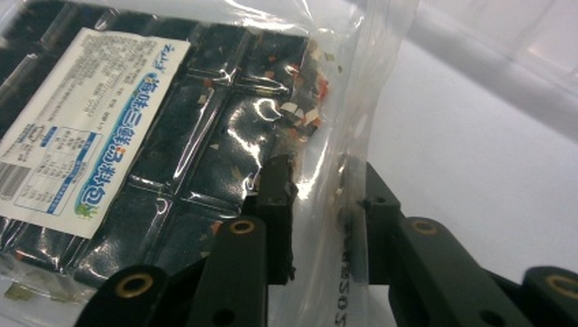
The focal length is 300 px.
So which is further, the white label at (87, 123) or the spot at pixel (333, 170)? Answer in a sentence.
The white label at (87, 123) is more distant.
What distance separates the spot at pixel (186, 275) from the camera? Answer in a sentence.
Its depth is about 62 mm.
What depth does the camera see the spot at pixel (319, 116) at? Answer in a sentence.
That's 110 mm.
Can you tell how far the spot at pixel (434, 184) is from the camera? Answer in a sentence.
The spot at pixel (434, 184) sits about 119 mm away.
Depth to the spot at pixel (123, 215), please. Tell me briefly.
Close to 105 mm.
Give me the depth of the spot at pixel (255, 181). Answer in a sentence.
It's 104 mm away.
Distance of the spot at pixel (186, 275) relative to the white label at (87, 123)? Tell me briefly.
About 96 mm.
how far away is the spot at pixel (319, 116) from the spot at pixel (89, 166)
Tell me briefly.
Roughly 91 mm.
